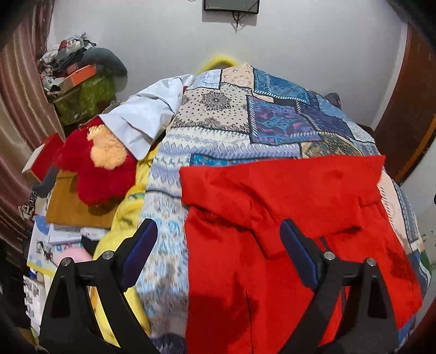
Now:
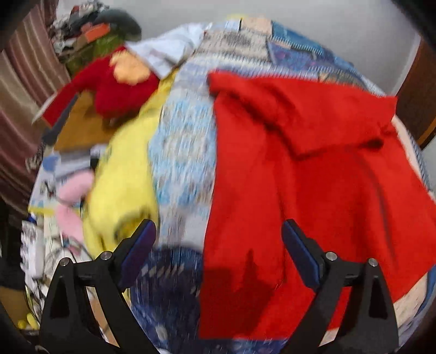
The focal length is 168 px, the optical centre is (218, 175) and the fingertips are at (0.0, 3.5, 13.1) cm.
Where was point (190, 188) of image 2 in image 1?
[170, 305]
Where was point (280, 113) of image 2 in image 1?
[253, 213]
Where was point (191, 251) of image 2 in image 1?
[176, 336]
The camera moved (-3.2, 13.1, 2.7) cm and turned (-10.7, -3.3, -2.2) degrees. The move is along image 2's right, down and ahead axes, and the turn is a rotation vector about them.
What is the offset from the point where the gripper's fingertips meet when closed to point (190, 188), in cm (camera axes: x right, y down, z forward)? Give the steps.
In image 1: (170, 305)
Lens distortion: too large to triangulate
Estimated depth ≈ 18.5 cm
Right of the camera = (x - centre x) × depth / focal length = (190 - 218) × 18.5 / 168 = -3.1 cm
Down from the camera = (y - centre y) × depth / focal length = (188 - 175) × 18.5 / 168 = 1.4 cm
From the fingertips = (right, down, depth) - fingertips = (-3.1, 1.4, 18.5) - (0.0, 3.5, 13.1) = (-3.1, -2.1, 5.4) cm
Between the fingers? no
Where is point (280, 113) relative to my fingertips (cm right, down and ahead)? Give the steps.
In image 1: (253, 213)
Lens distortion: too large to triangulate
Estimated depth ≈ 27.2 cm
Right of the camera ≈ 11.1 cm
Down from the camera ≈ -11.1 cm
From the fingertips = (right, down, depth) - fingertips = (11.1, -11.1, 27.2) - (0.0, 3.5, 13.1) = (11.1, -14.6, 14.1) cm
Between the fingers? no
